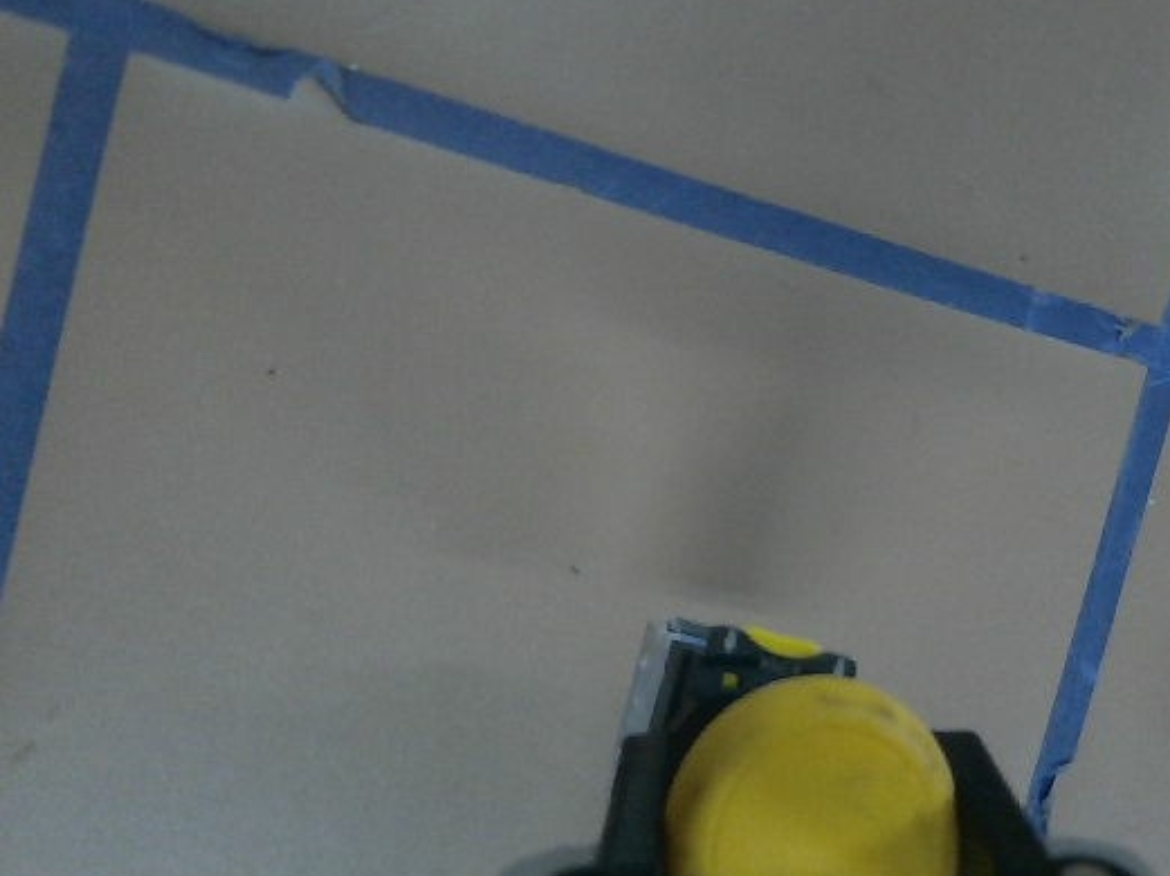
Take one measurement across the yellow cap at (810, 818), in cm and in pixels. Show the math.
Real span ≈ 3.6 cm
Endpoints: (668, 818), (953, 818)
Span in pixels = 953 − 668 = 285 px
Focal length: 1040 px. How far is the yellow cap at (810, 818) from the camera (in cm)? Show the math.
Depth = focal length × real span ÷ span in pixels = 1040 × 3.6 ÷ 285 = 13.1 cm
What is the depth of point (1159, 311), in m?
0.255
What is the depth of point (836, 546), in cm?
24.1
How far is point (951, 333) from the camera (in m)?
0.242
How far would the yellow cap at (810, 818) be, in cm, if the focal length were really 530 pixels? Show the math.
Depth = focal length × real span ÷ span in pixels = 530 × 3.6 ÷ 285 = 6.7 cm
